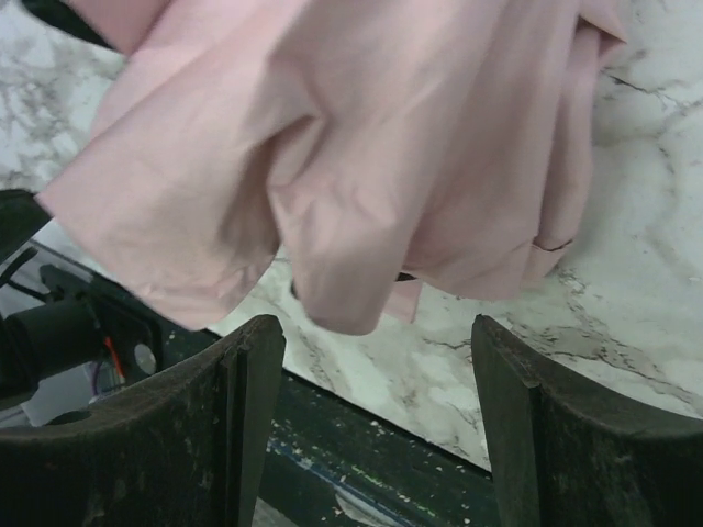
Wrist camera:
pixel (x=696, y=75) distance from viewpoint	0.147 metres
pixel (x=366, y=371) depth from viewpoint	0.276 metres
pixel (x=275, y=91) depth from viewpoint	0.113 metres
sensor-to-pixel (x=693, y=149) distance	0.153 metres
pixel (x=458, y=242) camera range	0.156 metres
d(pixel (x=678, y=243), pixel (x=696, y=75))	0.057 metres
